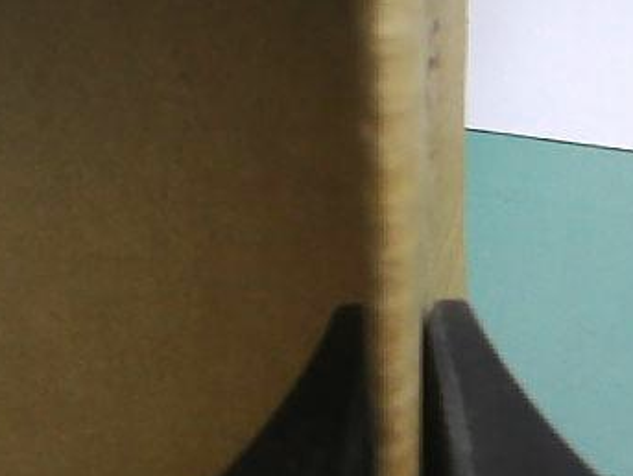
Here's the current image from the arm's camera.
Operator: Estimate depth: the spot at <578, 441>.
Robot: Estimated at 19 inches.
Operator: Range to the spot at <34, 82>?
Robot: The camera is 8 inches from the spot at <34, 82>.
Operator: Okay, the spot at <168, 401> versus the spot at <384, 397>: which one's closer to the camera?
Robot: The closer one is the spot at <384, 397>.
